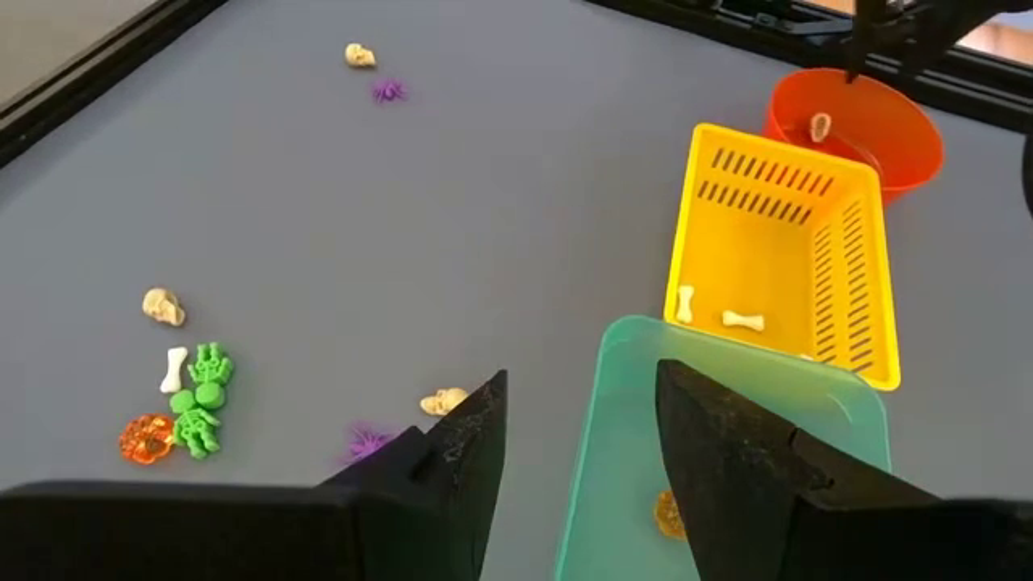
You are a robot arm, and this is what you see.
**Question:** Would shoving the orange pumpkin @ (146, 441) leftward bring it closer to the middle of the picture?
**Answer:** No

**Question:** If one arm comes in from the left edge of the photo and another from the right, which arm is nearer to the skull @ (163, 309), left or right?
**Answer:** Left

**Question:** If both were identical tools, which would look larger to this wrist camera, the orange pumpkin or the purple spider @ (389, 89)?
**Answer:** The orange pumpkin

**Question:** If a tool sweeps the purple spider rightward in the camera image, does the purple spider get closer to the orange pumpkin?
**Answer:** No

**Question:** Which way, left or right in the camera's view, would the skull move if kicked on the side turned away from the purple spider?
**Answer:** Right

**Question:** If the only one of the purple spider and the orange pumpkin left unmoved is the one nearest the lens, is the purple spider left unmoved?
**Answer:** No

